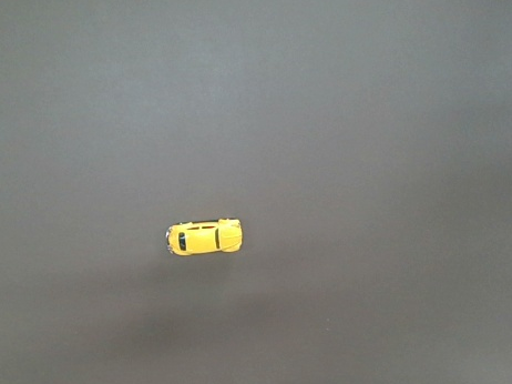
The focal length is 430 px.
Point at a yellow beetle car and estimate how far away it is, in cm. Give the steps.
Pixel: (201, 235)
Opposite edges: (166, 239), (241, 234)
Apparent size = √((241 − 166)² + (239 − 234)²) = 75 px
Actual size ≈ 10.8 cm
Depth = focal length × actual size ÷ apparent size = 430 × 10.8 ÷ 75 = 61.9 cm
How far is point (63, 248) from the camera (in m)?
0.631
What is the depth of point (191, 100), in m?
0.592
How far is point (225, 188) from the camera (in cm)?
62.1
